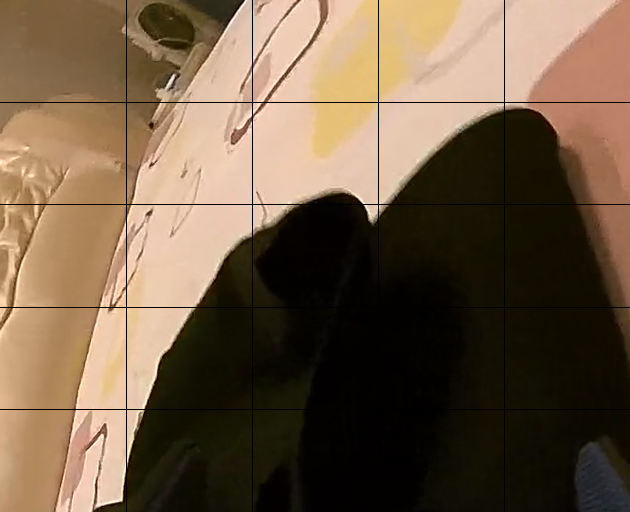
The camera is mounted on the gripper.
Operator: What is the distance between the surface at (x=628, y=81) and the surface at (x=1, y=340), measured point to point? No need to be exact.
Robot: approximately 149 centimetres
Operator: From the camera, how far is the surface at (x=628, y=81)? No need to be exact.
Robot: approximately 19 centimetres
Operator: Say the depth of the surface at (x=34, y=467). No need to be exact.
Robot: approximately 111 centimetres
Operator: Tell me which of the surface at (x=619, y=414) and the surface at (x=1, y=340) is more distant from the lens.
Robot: the surface at (x=1, y=340)
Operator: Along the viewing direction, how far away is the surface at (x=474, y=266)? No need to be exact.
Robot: approximately 18 centimetres
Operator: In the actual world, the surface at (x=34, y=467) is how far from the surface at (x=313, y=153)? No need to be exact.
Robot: approximately 109 centimetres
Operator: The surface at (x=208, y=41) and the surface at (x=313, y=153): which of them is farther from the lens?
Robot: the surface at (x=208, y=41)
